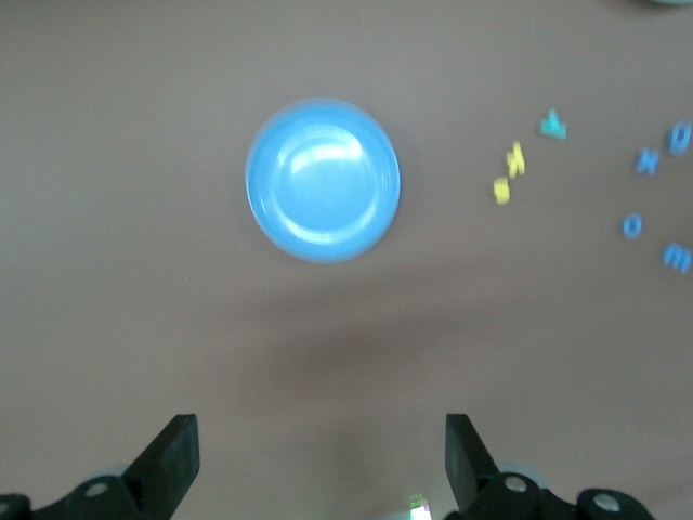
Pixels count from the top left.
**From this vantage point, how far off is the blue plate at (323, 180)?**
Close to 55.4 cm.

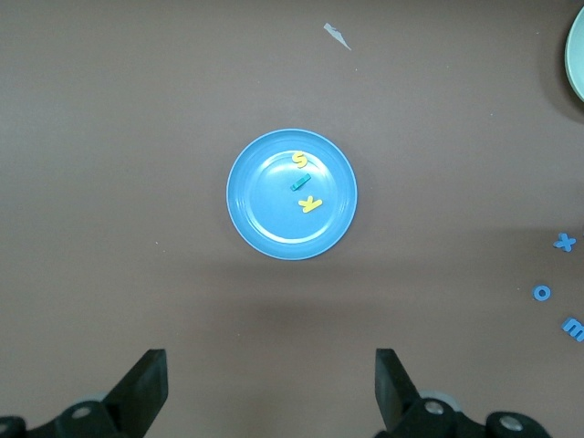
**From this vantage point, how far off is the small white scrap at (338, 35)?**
Close to 53.1 cm.

